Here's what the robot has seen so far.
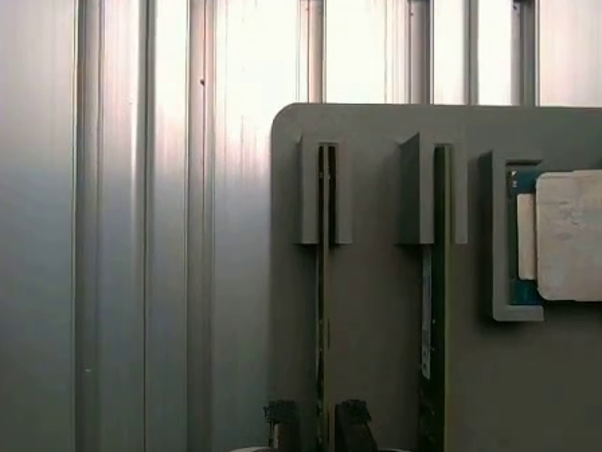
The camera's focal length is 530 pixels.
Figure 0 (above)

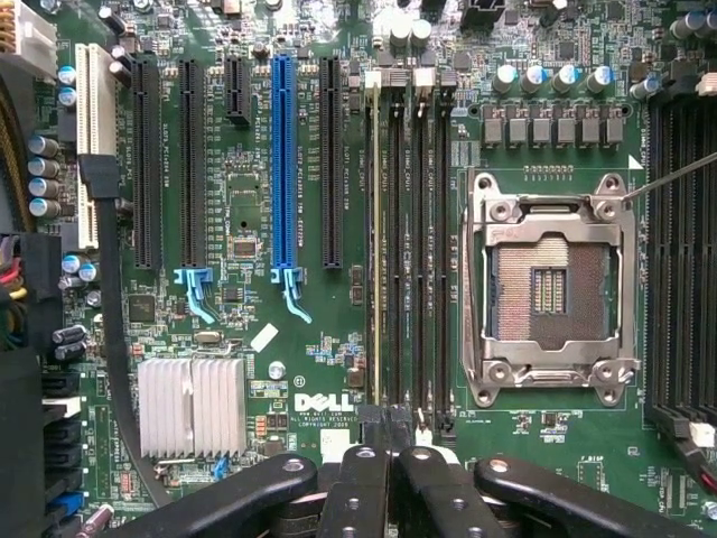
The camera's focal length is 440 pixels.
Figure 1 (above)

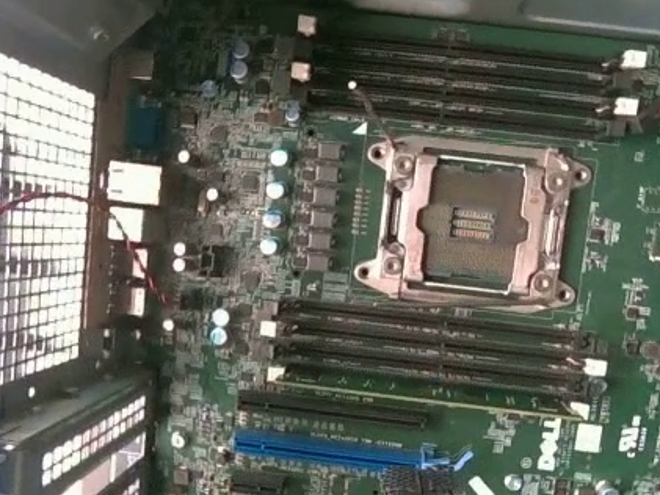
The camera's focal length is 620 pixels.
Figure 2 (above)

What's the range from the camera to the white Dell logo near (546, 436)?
28.3 cm.
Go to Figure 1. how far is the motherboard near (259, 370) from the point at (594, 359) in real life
14.7 cm.
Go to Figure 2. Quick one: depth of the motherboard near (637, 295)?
27.6 cm.
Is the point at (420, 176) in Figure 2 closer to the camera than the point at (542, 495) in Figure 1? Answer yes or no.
No.
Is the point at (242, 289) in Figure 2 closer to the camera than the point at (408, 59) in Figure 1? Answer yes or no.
No.
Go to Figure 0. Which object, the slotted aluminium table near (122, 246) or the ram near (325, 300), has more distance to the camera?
The slotted aluminium table.
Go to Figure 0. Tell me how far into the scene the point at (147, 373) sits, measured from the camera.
18.5 cm.
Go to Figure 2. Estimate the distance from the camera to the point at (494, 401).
28.3 cm.
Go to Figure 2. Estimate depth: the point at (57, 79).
24.1 cm.
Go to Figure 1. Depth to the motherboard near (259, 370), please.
19.9 cm.
